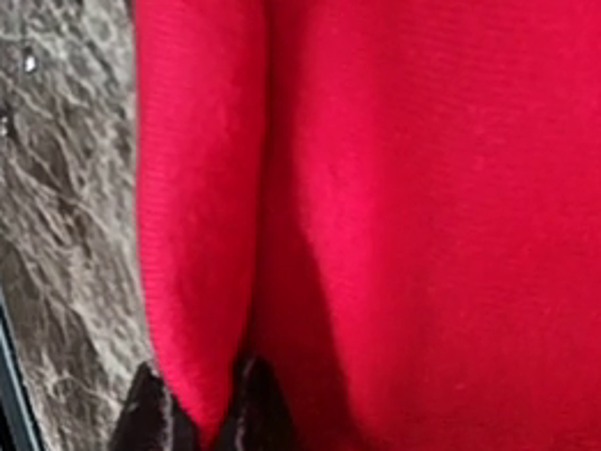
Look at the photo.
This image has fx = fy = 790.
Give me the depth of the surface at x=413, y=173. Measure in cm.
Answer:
6.9 cm
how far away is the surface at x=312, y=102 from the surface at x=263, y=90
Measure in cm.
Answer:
0.5 cm
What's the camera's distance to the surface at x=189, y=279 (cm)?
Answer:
7.9 cm
